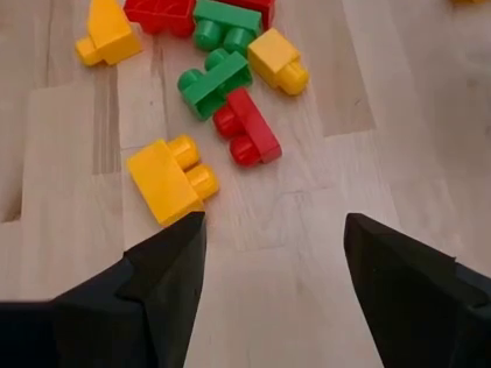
**In order to align with the red block seen at (240, 124), should the arm translate left or right?**
left

**How should the jaws travel relative to themselves to get to the green studded plastic brick seen at (228, 23) in inches?**
left 1.0, up 2.1, forward 10.9

**Determine the lateral and vertical displacement of the end effector required to align it with the yellow block seen at (109, 46) in the tool frame. Give it in inches.**
left 5.5, up 1.3

**How far forward until the jaws are level with the red block seen at (240, 124) in inches? Leave out the unit.**
8.6

**Teleop check — nudging the hand 20 inches forward, would it still be short of the yellow block seen at (109, 46)? (yes/no)**
no

